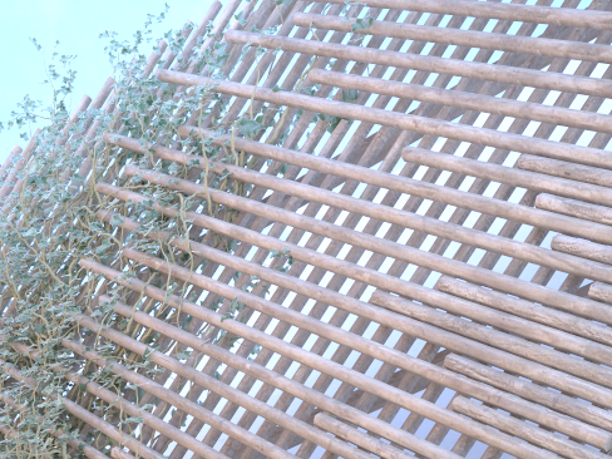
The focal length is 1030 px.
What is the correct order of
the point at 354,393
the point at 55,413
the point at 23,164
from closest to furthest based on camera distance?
the point at 354,393
the point at 55,413
the point at 23,164

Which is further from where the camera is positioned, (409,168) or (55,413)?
(55,413)

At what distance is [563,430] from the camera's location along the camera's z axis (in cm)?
210

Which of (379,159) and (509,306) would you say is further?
(379,159)

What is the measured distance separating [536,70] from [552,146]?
0.25 meters

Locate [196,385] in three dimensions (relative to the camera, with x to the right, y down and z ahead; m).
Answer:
(-0.29, 0.38, 2.89)

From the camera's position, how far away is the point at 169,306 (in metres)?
3.09

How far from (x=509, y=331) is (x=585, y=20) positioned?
780mm

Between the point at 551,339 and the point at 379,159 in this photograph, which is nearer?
the point at 551,339

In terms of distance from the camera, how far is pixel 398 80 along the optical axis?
10.4 ft

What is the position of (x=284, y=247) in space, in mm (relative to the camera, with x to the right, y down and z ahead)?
(-57, 42, 2919)

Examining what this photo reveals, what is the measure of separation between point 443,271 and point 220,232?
0.80m

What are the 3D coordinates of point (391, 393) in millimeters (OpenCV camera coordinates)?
(193, 331, 2404)

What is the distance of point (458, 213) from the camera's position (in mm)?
2726

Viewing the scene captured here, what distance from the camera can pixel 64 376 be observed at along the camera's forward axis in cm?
316

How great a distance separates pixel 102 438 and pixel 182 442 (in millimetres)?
397

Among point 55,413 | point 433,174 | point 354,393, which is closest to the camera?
point 354,393

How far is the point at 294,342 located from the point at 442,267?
17.2 inches

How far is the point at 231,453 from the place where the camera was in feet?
8.81

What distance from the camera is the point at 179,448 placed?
2784mm

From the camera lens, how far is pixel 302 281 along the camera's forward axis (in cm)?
280

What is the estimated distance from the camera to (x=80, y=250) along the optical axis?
3528 millimetres

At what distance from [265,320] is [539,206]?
0.77 metres
